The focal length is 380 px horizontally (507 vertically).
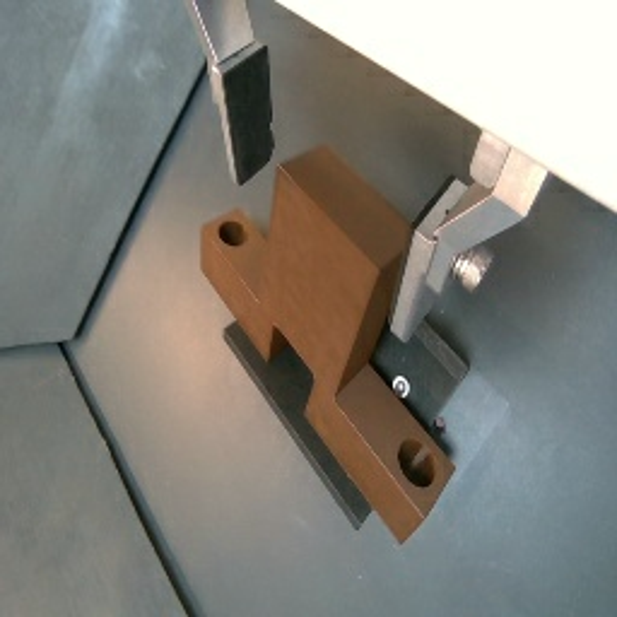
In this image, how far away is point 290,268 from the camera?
184 millimetres

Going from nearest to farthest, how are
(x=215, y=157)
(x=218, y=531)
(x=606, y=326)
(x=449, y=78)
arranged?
(x=449, y=78) < (x=606, y=326) < (x=218, y=531) < (x=215, y=157)

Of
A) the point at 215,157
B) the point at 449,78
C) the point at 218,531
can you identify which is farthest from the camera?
the point at 215,157

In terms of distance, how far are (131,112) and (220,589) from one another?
0.945 ft

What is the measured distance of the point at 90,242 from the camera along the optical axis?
0.329 metres

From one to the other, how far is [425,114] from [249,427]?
197 millimetres

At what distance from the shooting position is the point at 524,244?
0.205m

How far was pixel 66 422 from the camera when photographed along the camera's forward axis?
327mm

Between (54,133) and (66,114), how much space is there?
0.052ft

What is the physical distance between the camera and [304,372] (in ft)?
0.775

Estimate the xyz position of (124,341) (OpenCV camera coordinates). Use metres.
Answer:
(-0.157, 0.022, 0.332)

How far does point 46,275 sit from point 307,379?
0.837ft

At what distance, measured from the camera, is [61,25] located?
0.928 feet

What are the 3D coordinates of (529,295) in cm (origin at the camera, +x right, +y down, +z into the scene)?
(12.3, -0.5, 20.2)

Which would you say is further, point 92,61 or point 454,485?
point 92,61

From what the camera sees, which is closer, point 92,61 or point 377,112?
point 377,112

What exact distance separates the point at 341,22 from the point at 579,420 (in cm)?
19.2

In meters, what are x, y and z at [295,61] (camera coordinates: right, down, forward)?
(-0.005, -0.136, 0.275)

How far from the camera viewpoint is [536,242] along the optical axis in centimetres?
20.3

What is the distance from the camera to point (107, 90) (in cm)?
29.9

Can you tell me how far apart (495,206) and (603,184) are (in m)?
0.031

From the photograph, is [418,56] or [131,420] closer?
[418,56]

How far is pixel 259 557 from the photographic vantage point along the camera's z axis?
0.261 metres
